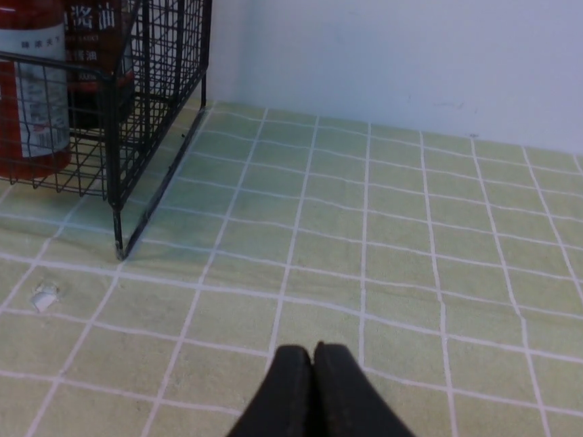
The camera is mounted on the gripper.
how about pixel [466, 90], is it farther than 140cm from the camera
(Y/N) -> N.
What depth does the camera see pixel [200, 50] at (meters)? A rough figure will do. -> 0.54
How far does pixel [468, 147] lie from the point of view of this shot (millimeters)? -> 579
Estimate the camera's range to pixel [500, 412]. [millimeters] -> 320
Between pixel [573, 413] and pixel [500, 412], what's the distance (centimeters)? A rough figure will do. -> 4
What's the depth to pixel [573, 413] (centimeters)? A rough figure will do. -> 33
